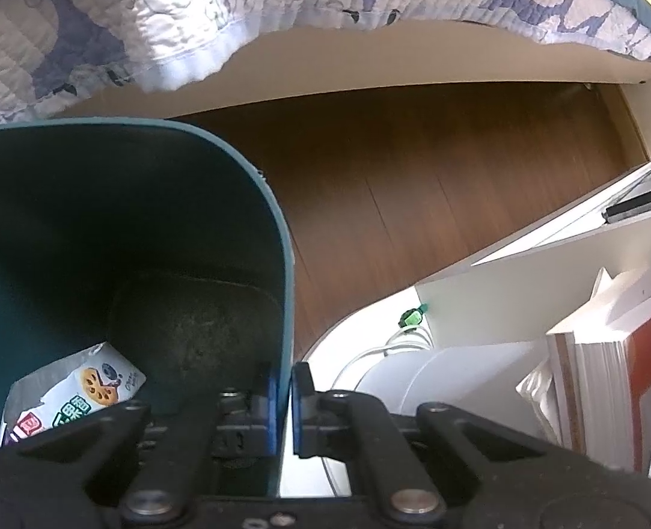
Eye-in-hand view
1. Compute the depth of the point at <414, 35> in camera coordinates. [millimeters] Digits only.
321
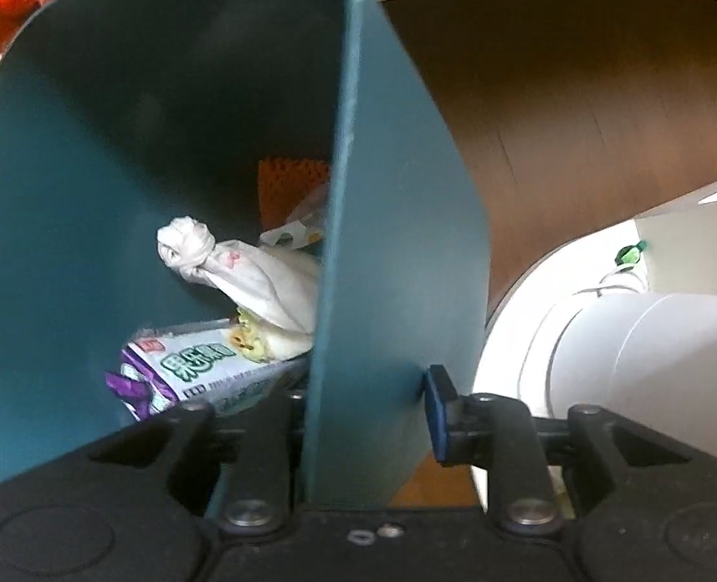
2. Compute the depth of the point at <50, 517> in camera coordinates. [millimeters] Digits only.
50
